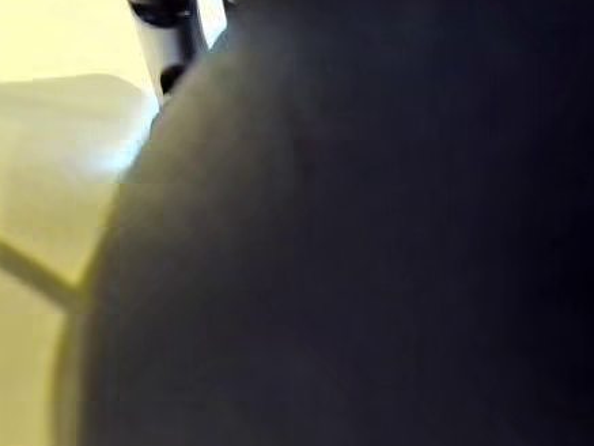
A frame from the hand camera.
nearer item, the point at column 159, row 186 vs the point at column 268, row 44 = point at column 268, row 44
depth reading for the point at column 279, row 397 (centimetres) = 7.4
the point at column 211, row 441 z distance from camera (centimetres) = 8.7
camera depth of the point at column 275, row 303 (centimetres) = 7.8
